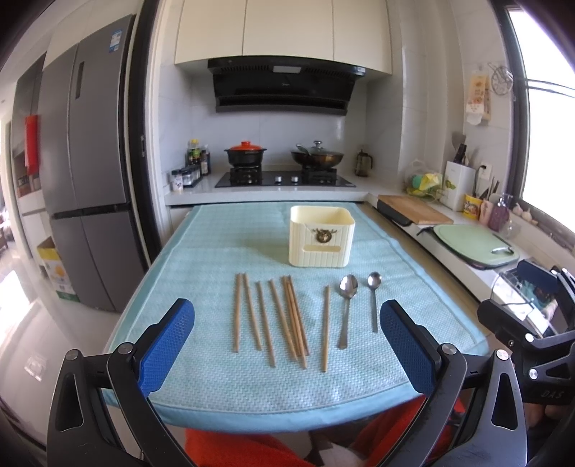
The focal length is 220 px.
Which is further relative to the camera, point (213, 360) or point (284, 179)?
point (284, 179)

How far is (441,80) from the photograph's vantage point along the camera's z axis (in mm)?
755

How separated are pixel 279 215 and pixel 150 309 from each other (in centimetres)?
61.1

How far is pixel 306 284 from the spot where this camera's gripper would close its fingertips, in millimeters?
390

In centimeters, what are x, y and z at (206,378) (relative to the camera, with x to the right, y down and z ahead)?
(-12.4, 22.0, 27.9)

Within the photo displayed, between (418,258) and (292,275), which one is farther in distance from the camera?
(418,258)

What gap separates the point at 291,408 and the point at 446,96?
1.42 metres

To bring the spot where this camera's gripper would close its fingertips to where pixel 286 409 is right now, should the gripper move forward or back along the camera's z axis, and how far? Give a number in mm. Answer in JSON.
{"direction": "forward", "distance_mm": 117}

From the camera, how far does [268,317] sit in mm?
417

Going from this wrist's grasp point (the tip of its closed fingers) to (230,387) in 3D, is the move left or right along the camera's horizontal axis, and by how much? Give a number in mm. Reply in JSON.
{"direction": "left", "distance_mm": 82}

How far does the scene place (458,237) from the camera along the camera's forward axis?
583 mm

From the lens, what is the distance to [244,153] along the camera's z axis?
114.5 centimetres

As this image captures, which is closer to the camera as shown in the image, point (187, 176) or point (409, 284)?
point (409, 284)

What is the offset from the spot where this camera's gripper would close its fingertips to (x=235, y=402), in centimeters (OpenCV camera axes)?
(-7.2, 20.3, 12.0)

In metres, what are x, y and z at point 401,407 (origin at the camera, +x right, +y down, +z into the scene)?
(0.187, 0.275, 0.243)

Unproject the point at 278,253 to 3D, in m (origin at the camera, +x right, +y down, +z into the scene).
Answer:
(-0.020, 0.046, 0.636)

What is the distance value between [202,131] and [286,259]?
1224 millimetres

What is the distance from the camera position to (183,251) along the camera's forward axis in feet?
2.05

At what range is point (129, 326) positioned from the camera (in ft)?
1.13

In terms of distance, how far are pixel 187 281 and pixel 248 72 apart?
3.963 feet

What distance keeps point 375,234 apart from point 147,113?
106.9cm

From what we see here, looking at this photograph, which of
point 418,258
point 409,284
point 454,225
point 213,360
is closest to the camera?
point 213,360

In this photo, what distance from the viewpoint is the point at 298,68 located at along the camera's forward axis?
0.99 meters

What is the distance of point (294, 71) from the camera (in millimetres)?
1047

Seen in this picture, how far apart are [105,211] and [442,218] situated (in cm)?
159.1

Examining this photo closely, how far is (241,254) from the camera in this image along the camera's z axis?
62.6 centimetres

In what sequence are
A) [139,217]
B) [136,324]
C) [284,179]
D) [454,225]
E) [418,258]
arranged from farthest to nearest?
[284,179] → [139,217] → [454,225] → [418,258] → [136,324]
